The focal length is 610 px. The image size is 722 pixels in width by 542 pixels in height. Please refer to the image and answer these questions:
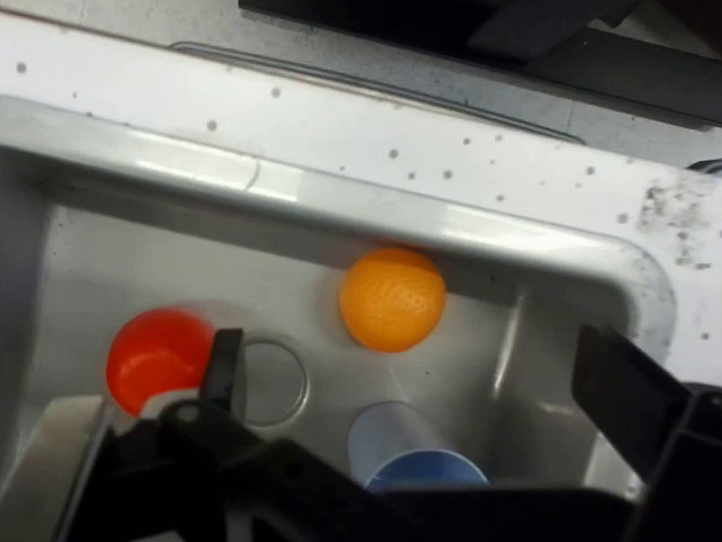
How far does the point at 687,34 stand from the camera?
82.1 centimetres

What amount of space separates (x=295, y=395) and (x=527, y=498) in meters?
0.18

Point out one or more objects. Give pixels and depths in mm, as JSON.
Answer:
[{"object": "grey metal sink", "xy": [176, 155], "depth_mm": 187}, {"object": "cylindrical blue plastic-looking cup", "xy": [398, 442], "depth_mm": 224}]

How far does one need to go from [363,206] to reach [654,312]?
0.332ft

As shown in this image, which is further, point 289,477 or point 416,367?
point 416,367

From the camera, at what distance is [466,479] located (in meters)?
0.21

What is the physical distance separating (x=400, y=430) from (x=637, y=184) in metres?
0.12

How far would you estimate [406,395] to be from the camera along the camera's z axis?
269 mm

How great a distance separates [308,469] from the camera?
0.09 metres

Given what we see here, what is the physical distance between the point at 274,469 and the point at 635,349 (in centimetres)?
9.7

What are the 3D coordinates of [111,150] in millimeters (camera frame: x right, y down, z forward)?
(-78, -38, 186)

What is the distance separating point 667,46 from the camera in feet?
2.69

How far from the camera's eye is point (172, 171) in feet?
0.62

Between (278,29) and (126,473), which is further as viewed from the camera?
(278,29)

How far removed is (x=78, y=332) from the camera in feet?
0.83

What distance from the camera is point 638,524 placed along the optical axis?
0.265ft

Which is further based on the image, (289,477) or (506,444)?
(506,444)

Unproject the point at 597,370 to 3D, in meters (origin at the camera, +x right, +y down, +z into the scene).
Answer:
(0.058, 0.025, 0.156)
